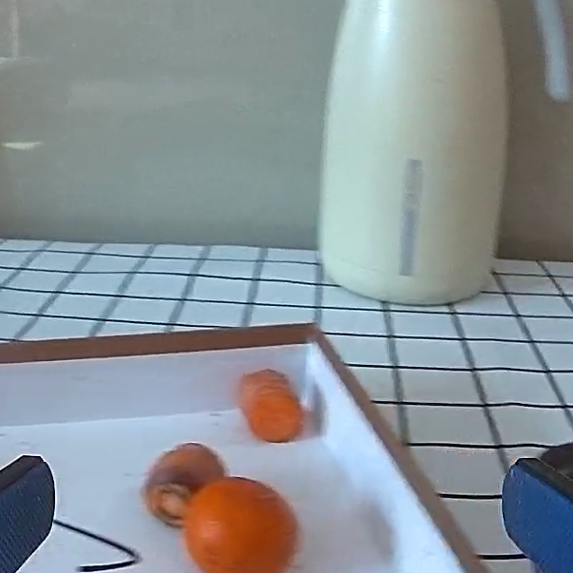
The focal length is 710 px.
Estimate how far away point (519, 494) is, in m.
0.127
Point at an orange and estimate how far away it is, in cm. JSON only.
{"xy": [241, 526], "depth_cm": 23.7}
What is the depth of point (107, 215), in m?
0.625
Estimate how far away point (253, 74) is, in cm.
57.5
